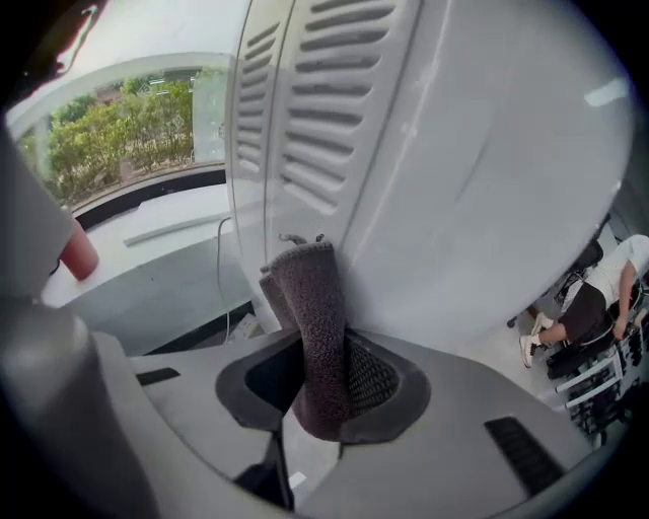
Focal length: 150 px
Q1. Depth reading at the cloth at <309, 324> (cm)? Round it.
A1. Close to 9 centimeters.

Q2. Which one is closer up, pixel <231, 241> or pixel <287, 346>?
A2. Should be pixel <287, 346>.

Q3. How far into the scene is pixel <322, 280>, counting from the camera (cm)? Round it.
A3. Depth: 9 centimeters.

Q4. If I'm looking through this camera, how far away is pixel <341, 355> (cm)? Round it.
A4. It's about 9 centimeters away.

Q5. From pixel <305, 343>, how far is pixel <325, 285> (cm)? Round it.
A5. That's roughly 4 centimeters.

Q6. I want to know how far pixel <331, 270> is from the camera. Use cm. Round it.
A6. About 9 centimeters from the camera.

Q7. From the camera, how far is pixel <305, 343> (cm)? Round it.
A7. That's 9 centimeters.

